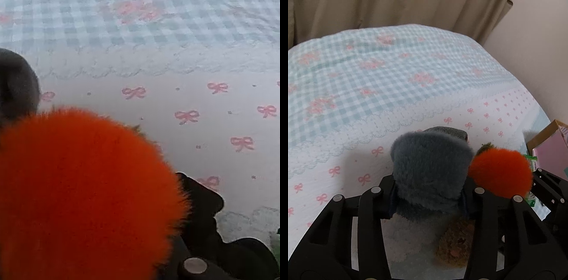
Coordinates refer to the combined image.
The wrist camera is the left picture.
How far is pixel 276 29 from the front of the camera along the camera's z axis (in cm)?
26.5

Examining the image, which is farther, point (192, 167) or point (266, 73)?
point (266, 73)

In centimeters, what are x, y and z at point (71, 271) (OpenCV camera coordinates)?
(-1.5, 3.2, 7.0)

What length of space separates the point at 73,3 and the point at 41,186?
0.742 feet

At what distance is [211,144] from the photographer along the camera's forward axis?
0.586 ft

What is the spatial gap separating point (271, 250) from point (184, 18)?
0.633ft

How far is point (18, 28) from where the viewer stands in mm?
225

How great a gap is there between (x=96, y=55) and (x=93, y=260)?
0.551ft

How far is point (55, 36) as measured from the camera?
223mm

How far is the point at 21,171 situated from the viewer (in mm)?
73

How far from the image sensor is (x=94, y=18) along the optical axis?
0.241 metres

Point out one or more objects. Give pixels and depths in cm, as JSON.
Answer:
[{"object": "fluffy orange plush ball", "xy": [75, 217], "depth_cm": 7.2}]

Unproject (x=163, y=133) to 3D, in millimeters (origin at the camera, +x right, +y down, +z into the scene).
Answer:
(14, -3, 180)

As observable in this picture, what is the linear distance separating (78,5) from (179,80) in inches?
4.63

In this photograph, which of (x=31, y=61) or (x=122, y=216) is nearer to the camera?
(x=122, y=216)

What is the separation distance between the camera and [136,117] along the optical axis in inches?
7.27

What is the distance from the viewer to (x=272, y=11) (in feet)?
0.930

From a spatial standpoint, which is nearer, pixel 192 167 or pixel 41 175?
pixel 41 175
